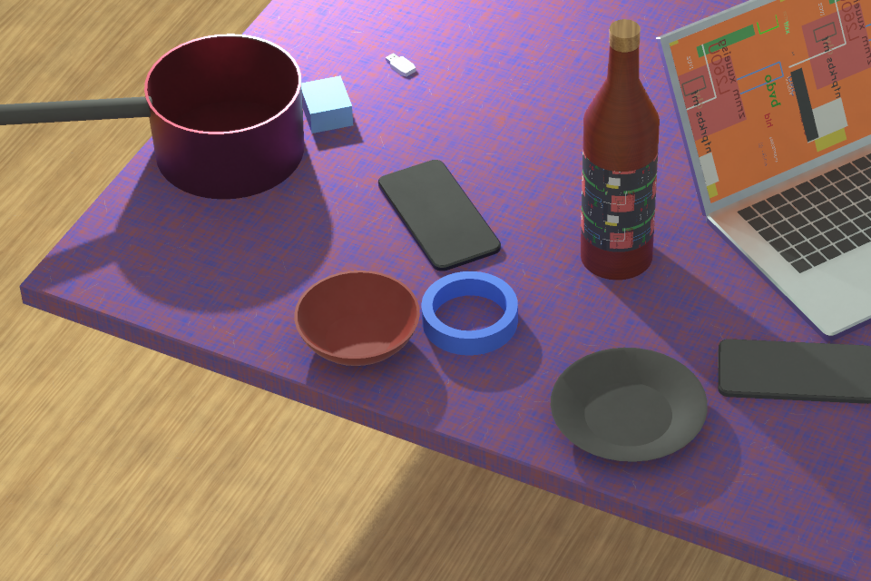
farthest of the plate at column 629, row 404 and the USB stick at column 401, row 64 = The USB stick
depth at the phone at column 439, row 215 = 2.68 m
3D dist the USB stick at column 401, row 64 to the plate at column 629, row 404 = 0.58 m
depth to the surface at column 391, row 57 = 2.87 m
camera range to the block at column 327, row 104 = 2.78 m
